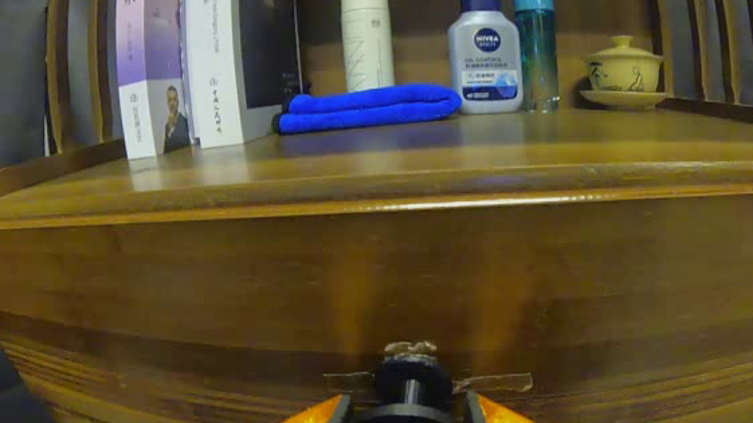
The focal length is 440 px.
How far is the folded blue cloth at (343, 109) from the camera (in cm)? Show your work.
True size ~ 13.1 cm
Endpoints: (281, 115), (459, 99)
Size in pixels = sqrt((459 - 281)**2 + (115 - 99)**2) = 179 px
Distance = focal length * true size / size in pixels = 440 * 13.1 / 179 = 32.2 cm
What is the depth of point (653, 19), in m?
0.400
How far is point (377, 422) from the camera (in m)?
0.116
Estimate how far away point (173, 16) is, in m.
0.262
